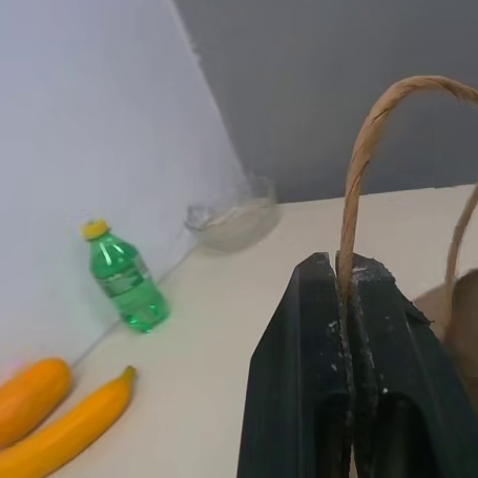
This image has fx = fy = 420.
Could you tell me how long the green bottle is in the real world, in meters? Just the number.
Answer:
0.164
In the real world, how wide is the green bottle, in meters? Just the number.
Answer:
0.059
